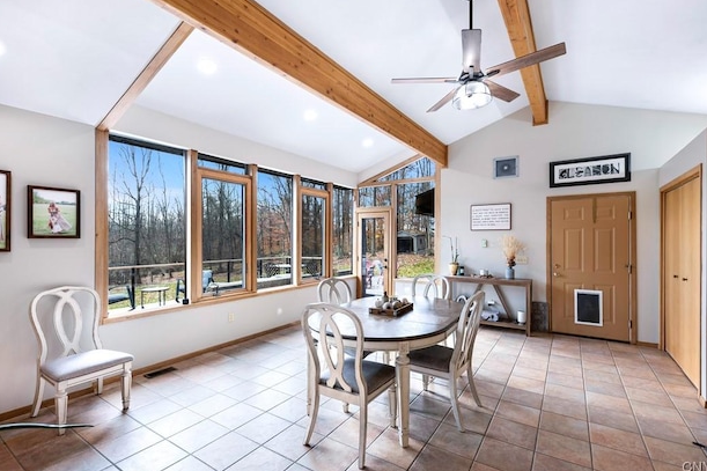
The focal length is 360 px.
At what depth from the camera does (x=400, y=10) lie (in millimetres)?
2827

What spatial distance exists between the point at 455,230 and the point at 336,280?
9.39 feet

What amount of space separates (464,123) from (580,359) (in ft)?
11.3

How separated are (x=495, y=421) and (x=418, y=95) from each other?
3430 mm

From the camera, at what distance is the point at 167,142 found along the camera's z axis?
3.87 meters

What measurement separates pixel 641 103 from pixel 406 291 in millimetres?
4185

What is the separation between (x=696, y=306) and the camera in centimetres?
320

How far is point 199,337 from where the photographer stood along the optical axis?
414 cm

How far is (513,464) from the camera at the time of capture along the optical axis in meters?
2.21

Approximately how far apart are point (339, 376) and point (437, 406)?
109cm

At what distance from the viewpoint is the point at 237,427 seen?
2643 millimetres

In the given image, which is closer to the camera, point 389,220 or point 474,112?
point 474,112

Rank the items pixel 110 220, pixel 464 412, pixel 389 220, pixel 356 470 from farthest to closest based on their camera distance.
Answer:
pixel 389 220, pixel 110 220, pixel 464 412, pixel 356 470

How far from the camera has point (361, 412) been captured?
2.23 metres

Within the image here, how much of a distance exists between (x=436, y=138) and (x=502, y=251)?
6.61 feet

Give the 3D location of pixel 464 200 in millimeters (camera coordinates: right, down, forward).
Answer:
(1795, -561, 5750)

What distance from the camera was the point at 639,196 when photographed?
14.8ft

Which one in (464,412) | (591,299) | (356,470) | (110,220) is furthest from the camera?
(591,299)

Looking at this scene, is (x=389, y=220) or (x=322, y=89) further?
(x=389, y=220)

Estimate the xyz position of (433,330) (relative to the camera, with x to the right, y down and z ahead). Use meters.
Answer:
(0.56, 0.66, 2.50)

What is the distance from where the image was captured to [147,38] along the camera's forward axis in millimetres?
2486

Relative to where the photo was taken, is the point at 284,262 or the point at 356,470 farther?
the point at 284,262

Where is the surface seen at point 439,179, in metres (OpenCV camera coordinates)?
(1.45, -0.94, 6.02)
